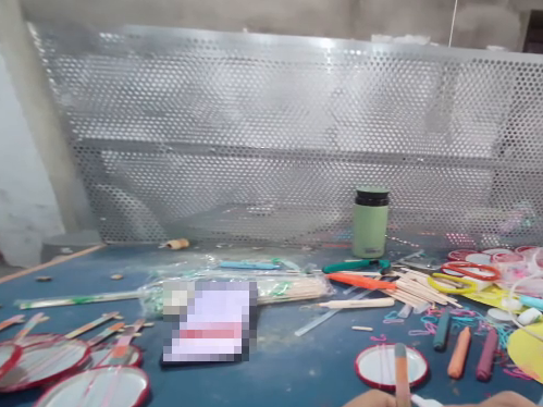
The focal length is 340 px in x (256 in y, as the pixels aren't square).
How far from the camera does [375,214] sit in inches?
25.53

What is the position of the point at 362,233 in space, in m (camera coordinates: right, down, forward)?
(0.177, 0.075, 0.664)

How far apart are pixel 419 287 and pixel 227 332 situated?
29.0 cm

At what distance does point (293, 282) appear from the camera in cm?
50.1

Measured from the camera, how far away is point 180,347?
0.35 meters

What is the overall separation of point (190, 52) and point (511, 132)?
604 mm

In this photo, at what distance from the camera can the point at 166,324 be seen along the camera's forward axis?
0.44m

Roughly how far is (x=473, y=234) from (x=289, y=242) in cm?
48.0

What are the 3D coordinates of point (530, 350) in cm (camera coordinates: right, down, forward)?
(27.3, 20.9, 27.7)

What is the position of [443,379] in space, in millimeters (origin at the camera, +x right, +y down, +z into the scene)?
(157, 224, 265)

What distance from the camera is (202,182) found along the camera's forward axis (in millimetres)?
801

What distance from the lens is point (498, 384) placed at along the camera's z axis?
0.24 meters

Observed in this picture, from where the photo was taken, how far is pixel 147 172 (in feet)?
2.67

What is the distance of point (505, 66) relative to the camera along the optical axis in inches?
22.59

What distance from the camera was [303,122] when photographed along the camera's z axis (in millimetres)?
708
